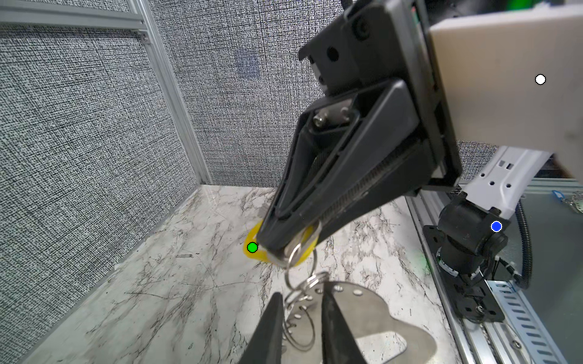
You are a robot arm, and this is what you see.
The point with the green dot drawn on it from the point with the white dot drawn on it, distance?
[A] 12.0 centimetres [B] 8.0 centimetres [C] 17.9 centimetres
A
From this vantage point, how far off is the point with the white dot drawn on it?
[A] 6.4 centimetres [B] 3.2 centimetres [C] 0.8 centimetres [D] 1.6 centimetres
A
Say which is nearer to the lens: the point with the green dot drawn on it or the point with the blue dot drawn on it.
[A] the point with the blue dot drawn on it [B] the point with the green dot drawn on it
B
